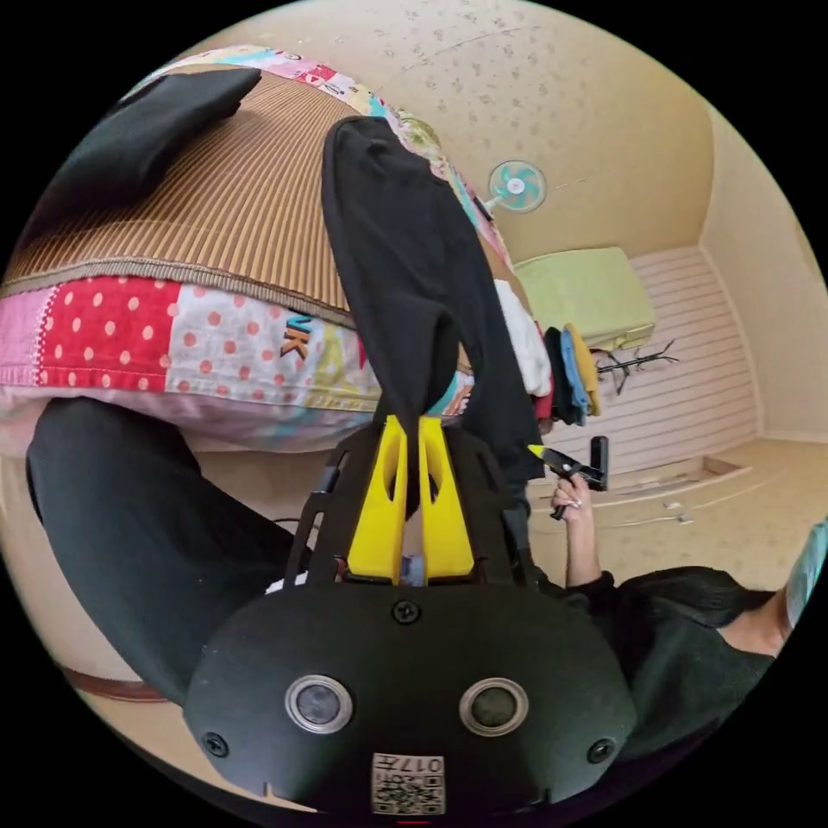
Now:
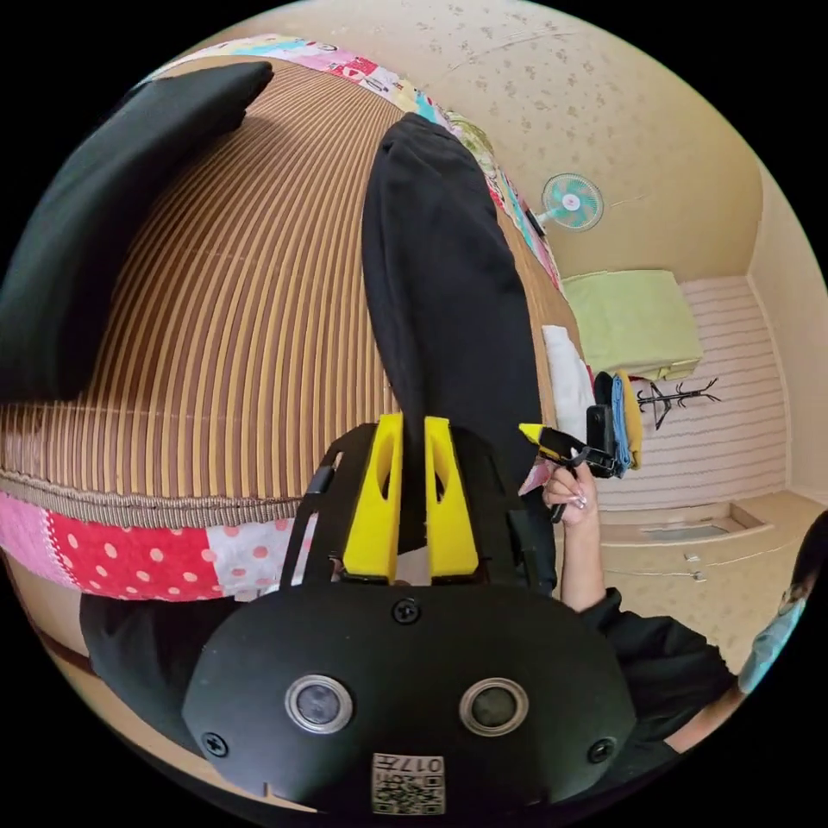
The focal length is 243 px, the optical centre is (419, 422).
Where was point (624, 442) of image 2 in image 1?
[579, 385]
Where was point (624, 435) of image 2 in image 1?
[578, 380]
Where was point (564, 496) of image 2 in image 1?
moved
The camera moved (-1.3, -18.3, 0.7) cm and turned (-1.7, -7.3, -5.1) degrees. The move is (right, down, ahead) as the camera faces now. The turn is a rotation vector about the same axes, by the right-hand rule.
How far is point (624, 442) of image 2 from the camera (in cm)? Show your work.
In image 1: (579, 385)
Lens distortion: too large to triangulate
Estimated depth ≈ 67.8 cm
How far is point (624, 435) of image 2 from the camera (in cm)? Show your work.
In image 1: (578, 380)
Lens distortion: too large to triangulate
Estimated depth ≈ 68.2 cm
